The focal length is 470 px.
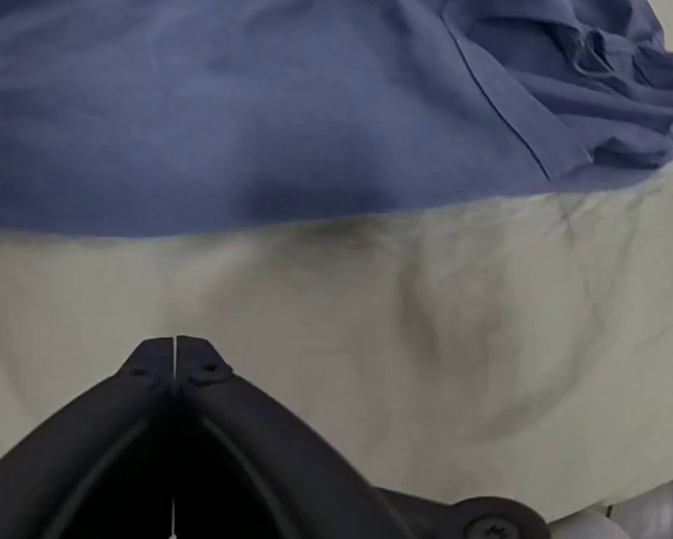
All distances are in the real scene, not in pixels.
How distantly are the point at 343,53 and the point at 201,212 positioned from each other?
10.1cm

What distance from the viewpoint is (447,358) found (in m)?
0.17

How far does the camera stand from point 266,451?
0.07 meters

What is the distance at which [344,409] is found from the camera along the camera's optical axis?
0.539 ft

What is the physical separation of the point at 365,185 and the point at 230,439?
0.13 meters

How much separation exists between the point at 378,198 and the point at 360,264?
1.08 inches

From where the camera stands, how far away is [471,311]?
181mm

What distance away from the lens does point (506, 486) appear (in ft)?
0.53

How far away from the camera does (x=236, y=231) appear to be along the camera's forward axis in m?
0.18

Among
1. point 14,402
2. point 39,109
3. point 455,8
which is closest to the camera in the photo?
point 14,402

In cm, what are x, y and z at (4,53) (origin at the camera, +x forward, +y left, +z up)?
(18.8, 17.7, 11.4)

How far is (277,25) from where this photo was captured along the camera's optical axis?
0.21 meters

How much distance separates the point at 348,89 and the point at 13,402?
7.56 inches

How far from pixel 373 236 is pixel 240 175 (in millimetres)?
59

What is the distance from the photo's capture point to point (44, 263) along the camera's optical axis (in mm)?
168

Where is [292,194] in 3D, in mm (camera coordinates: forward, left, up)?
(185, 17, 30)

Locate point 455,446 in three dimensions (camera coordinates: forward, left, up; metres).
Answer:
(0.165, -0.045, -0.064)

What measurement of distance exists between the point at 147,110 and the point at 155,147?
0.02 m

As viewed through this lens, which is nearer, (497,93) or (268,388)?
(268,388)

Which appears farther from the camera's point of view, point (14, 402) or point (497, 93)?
point (497, 93)

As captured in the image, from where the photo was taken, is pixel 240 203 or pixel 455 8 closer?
pixel 240 203

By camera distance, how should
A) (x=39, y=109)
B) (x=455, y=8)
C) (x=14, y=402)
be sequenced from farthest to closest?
(x=455, y=8) → (x=39, y=109) → (x=14, y=402)

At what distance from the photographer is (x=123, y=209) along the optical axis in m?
0.18
